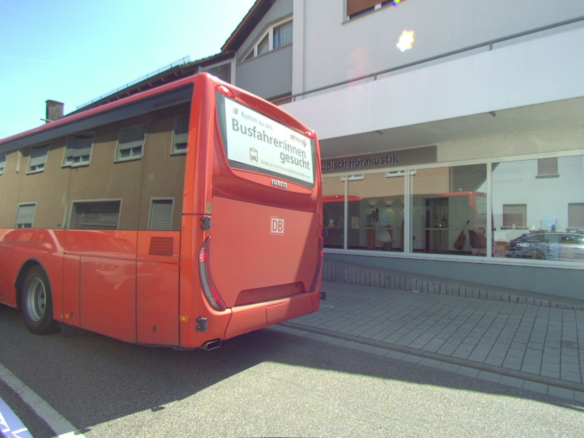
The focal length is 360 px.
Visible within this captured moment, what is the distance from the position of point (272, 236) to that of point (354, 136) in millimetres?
5317

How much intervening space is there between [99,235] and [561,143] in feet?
28.8

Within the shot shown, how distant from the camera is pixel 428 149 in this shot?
9.30 metres

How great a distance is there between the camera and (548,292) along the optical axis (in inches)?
311

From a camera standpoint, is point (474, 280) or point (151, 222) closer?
point (151, 222)

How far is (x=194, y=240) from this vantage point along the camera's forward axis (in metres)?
3.16

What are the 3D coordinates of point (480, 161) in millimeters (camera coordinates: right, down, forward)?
(4434, -1318, 8738)

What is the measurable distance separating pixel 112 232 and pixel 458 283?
24.6 ft

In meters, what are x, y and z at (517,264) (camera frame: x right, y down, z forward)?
(4.96, 0.97, 8.21)

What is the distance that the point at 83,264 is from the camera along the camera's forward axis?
4.12 meters

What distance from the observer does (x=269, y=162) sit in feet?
11.9

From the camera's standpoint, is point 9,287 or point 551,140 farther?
point 551,140

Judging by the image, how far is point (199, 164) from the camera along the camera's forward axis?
3133mm

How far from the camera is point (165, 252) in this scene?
3.33m

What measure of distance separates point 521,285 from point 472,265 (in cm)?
102

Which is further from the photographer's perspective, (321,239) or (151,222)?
(321,239)

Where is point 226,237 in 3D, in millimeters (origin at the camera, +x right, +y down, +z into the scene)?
(-577, 161, 3170)

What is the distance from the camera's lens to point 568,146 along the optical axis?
770 centimetres

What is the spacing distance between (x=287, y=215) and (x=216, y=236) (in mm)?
1076

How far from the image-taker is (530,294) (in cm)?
789

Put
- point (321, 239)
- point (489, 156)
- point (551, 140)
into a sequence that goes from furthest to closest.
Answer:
1. point (489, 156)
2. point (551, 140)
3. point (321, 239)

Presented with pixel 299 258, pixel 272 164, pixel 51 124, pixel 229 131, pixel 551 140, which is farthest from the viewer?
pixel 551 140

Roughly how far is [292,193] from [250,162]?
814 mm
